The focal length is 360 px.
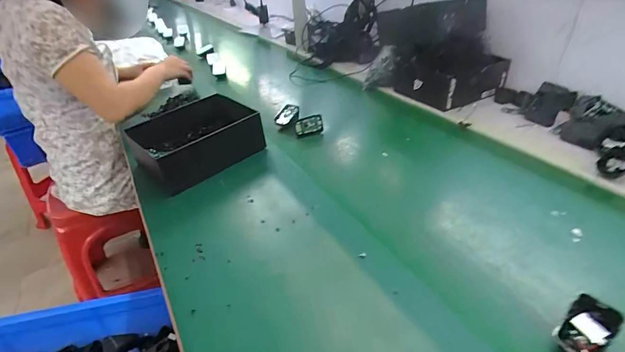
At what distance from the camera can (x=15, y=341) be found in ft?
2.335

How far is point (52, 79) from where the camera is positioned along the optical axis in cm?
85.7

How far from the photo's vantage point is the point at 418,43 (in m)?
0.961

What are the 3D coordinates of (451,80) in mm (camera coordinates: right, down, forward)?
(350, -241, 901)

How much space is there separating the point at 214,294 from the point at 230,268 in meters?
0.048

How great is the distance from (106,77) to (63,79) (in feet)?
0.349

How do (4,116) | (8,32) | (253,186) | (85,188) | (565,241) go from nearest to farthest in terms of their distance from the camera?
(565,241) < (253,186) < (8,32) < (85,188) < (4,116)

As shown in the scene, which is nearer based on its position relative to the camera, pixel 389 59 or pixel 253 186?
pixel 253 186

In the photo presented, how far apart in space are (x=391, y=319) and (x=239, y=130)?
48.2 cm

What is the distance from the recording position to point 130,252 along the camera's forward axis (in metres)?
1.497

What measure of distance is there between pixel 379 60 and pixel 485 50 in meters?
0.289

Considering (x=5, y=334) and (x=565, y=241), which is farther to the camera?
(x=5, y=334)

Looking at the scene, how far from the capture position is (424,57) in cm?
95.0

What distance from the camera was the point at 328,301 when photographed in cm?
45.5

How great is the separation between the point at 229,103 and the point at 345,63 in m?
0.641

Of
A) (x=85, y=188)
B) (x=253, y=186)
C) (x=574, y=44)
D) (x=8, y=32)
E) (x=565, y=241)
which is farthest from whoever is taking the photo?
(x=85, y=188)

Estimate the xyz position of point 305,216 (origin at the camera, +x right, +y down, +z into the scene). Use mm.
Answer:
(-12, 67, 594)

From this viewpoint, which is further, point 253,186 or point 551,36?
point 551,36

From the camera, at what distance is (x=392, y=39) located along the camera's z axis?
3.360ft

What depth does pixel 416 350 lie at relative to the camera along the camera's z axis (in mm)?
431

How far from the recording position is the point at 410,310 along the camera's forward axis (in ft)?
1.468

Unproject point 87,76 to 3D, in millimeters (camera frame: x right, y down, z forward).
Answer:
(-544, -240, 864)

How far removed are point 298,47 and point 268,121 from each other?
682 millimetres
